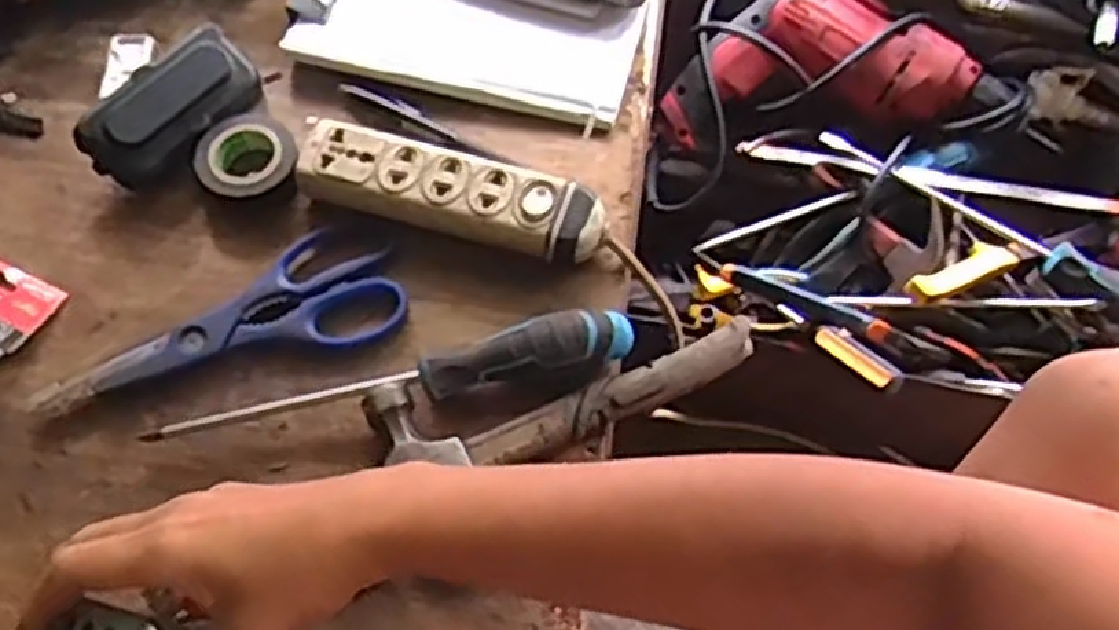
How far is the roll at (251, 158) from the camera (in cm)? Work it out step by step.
Edge pixels: (192, 156), (298, 156)
True size: about 6.2 cm
Apparent size = 298 - 192 = 106 px
Focal length: about 980 px
Distance from the camera = focal length * true size / apparent size = 980 * 6.2 / 106 = 57.3 cm
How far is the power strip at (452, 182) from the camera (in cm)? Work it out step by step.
Edge pixels: (298, 152), (605, 232)
True size: about 18.3 cm
Apparent size = sqrt((605 - 298)^2 + (232 - 152)^2) = 317 px
Distance from the camera = focal length * true size / apparent size = 980 * 18.3 / 317 = 56.6 cm
